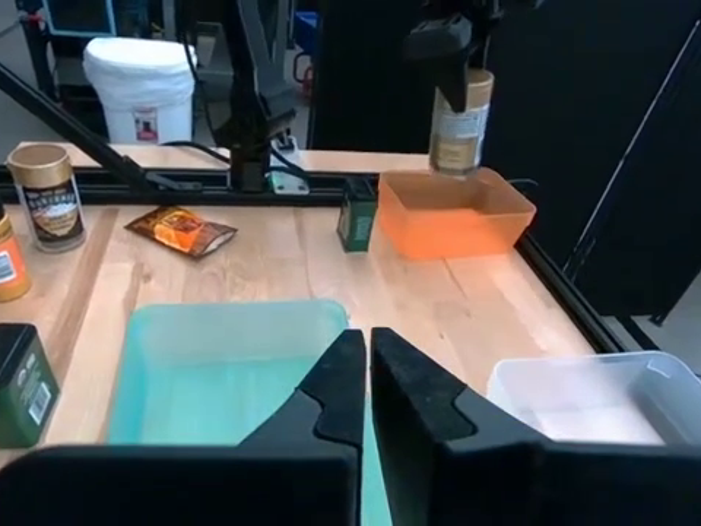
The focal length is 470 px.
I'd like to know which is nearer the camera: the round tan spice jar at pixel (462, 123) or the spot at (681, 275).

The round tan spice jar at pixel (462, 123).

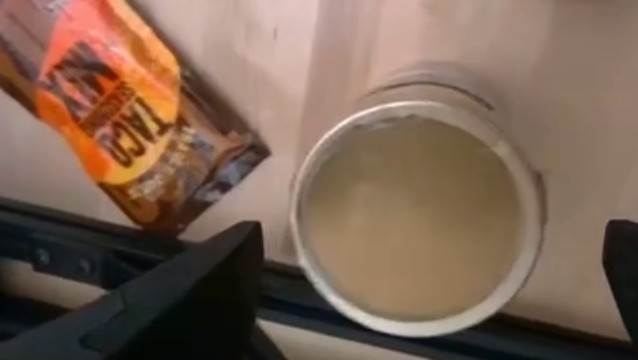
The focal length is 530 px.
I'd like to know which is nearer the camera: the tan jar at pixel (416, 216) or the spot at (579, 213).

The tan jar at pixel (416, 216).

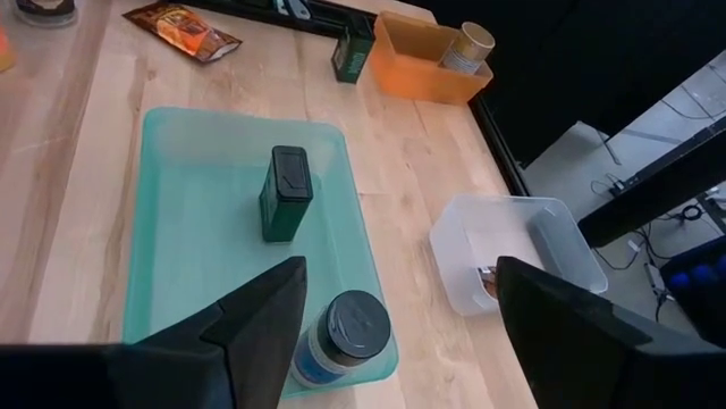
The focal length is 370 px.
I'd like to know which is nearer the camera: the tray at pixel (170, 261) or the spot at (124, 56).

The tray at pixel (170, 261).

